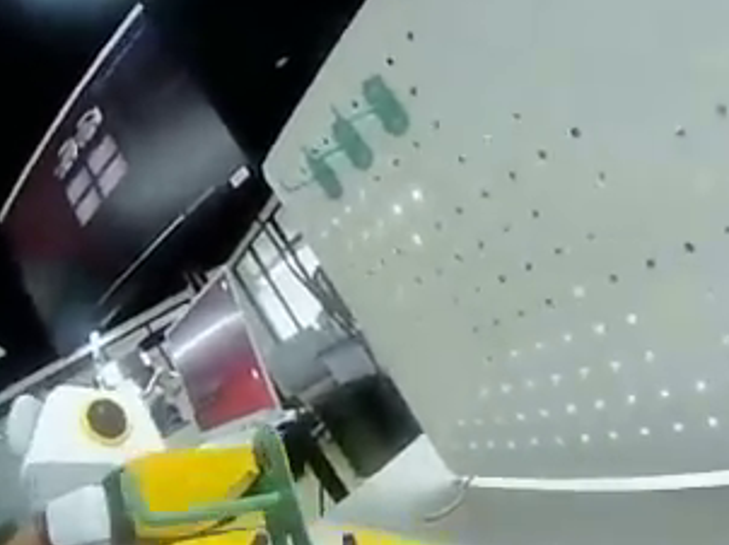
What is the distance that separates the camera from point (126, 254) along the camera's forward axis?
0.750 meters

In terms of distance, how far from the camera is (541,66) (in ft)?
0.775

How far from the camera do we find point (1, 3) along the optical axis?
1.546 meters

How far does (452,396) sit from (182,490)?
1.061ft

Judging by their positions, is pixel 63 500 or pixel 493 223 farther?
pixel 493 223

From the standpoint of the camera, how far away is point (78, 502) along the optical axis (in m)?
0.143

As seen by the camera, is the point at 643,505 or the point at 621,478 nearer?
the point at 643,505

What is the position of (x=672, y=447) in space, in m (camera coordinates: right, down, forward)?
(0.198, 0.106, 0.268)

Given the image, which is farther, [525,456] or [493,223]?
[525,456]

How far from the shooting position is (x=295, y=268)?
16.674ft

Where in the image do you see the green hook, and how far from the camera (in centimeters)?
(276, 510), 12.3 centimeters

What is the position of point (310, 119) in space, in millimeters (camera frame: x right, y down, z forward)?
(-41, -122, 393)

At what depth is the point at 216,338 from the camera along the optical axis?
0.820m

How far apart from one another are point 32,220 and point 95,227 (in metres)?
0.204

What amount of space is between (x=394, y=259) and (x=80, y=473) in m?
0.275

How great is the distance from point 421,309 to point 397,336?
53 millimetres

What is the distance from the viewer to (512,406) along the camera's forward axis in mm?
370

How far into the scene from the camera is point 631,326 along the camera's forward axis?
26.3 cm
